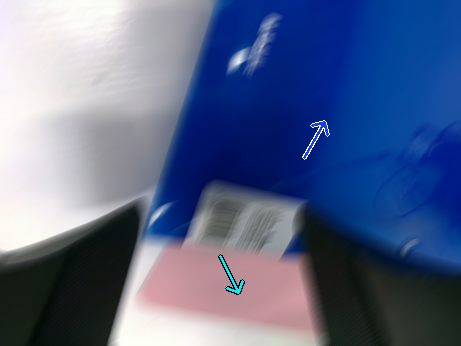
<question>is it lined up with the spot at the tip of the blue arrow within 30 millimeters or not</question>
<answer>No</answer>
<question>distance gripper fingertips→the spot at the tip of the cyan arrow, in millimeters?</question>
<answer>108</answer>
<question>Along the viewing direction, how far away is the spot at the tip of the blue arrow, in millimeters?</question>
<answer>165</answer>
